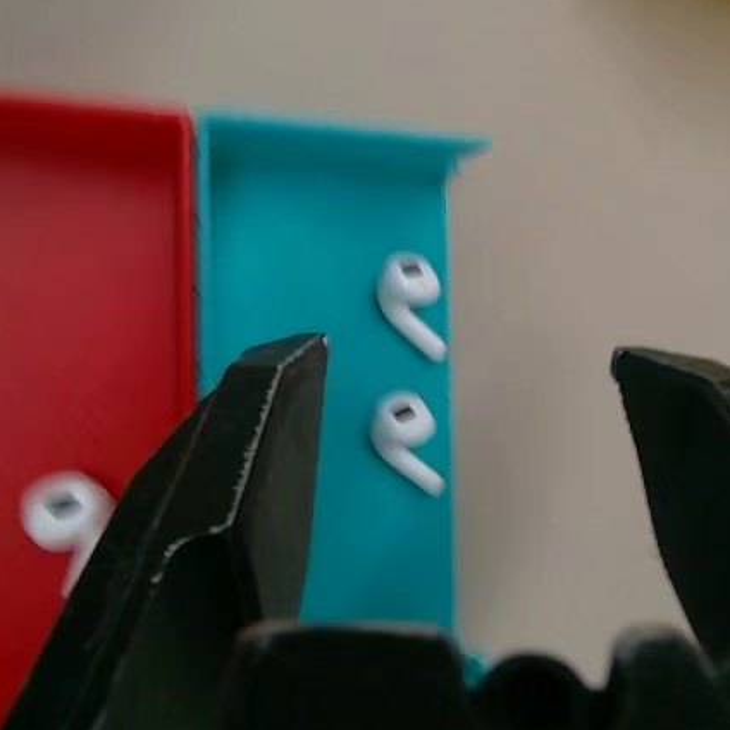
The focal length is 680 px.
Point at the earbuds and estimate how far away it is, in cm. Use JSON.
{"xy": [407, 303], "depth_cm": 15.5}
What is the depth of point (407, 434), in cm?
15.1
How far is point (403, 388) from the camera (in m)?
0.157
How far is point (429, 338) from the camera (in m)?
0.158
